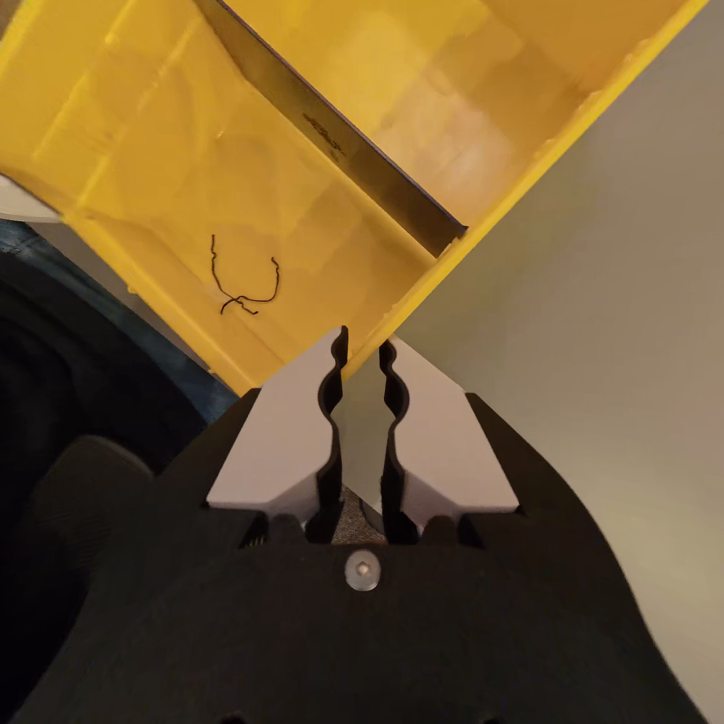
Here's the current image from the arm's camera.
Measured in 3D, the distance from the grey table at x=568, y=352 to the surface at x=707, y=442 is 10 cm.
The 3D distance between the surface at x=717, y=353 and the surface at x=63, y=710 comes to 30 cm.
Of the surface at x=660, y=419 and the surface at x=602, y=100, the one nearer the lens is the surface at x=602, y=100.
